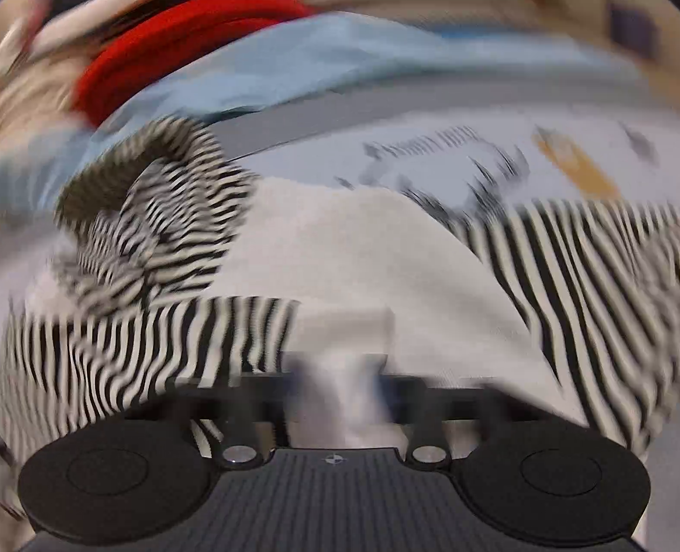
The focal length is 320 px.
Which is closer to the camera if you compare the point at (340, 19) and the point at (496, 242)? the point at (496, 242)
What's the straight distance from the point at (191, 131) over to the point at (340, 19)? approximately 31.2 centimeters
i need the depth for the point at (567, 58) approximately 43.0 centimeters
